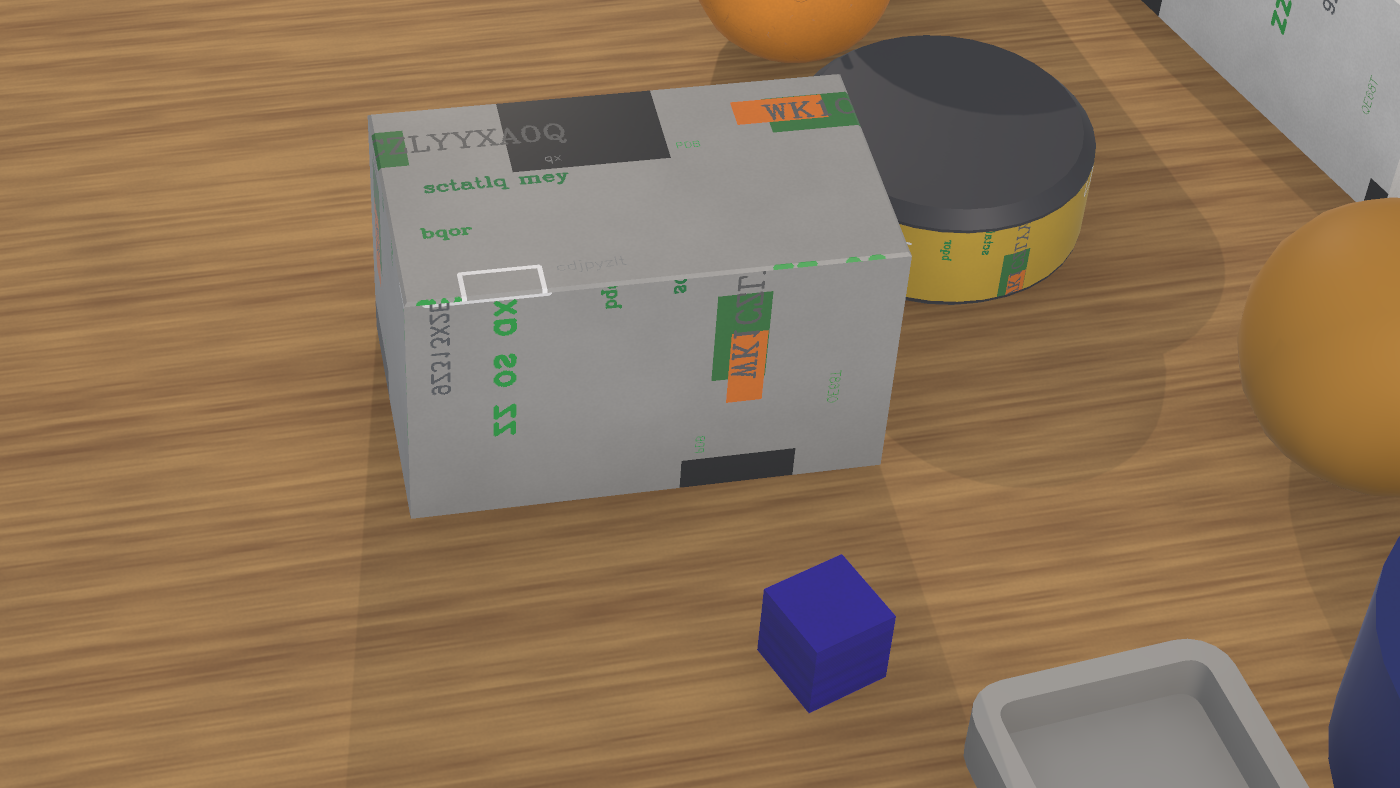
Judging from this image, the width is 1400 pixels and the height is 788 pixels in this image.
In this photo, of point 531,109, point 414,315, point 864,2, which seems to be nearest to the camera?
point 414,315

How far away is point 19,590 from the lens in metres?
0.639

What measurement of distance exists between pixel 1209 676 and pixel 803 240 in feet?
0.465

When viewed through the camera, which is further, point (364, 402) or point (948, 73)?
point (948, 73)

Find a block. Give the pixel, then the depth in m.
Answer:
(825, 633), 0.614 m

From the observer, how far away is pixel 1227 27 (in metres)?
0.800

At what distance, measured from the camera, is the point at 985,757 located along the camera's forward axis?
60.3cm

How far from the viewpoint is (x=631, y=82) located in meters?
0.793

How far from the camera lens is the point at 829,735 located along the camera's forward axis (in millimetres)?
621

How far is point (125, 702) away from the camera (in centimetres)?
61.6

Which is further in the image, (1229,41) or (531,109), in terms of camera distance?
(1229,41)

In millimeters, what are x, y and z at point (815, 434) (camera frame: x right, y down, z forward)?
(29, 10, 670)

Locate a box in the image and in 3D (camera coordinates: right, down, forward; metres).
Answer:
[633,292], at (-0.016, -0.024, 0.622)

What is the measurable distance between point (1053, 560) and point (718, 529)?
85 mm

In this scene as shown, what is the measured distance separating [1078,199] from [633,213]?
5.87 inches

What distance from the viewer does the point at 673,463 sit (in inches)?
26.26

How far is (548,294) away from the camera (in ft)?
2.023

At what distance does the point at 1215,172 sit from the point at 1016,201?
0.097 meters

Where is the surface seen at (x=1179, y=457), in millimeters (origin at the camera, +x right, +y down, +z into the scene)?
(127, 17, 693)
